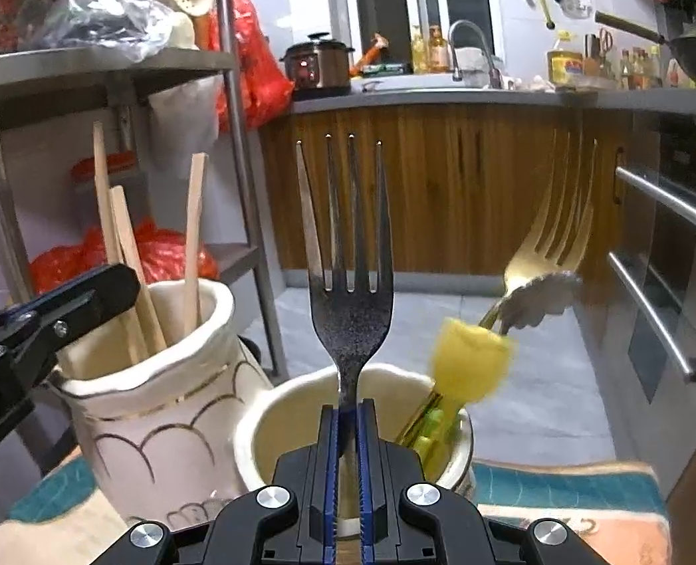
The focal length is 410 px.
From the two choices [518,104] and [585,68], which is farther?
[585,68]

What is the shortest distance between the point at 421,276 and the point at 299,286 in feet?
1.763

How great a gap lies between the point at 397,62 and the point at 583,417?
178.5cm

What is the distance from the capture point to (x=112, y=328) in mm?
154

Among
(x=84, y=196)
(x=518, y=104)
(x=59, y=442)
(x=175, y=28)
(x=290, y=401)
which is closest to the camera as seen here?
(x=290, y=401)

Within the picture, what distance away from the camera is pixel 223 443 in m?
0.129

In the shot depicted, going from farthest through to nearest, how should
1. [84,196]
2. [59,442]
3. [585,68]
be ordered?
[585,68], [84,196], [59,442]

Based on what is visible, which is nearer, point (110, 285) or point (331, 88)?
point (110, 285)

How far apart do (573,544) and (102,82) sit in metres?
0.883

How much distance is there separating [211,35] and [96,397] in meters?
1.240

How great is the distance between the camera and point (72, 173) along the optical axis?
0.729m

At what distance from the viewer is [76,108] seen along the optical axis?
0.726 metres

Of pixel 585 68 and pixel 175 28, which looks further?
pixel 585 68

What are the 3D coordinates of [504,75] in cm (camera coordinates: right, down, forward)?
(69.6, -94.8, 158.9)

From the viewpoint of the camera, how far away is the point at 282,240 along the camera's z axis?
5.589 ft

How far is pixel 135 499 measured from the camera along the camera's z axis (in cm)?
12.0

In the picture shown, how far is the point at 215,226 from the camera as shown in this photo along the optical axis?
1.310 m

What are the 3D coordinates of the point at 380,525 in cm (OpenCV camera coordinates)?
(0.6, 4.7, 7.0)

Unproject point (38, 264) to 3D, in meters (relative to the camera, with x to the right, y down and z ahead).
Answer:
(-0.557, -0.045, 0.585)

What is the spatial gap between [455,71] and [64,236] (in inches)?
61.16

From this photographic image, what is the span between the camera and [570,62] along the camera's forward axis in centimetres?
136.8

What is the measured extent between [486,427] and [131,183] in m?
0.999

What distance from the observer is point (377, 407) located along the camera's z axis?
0.154m
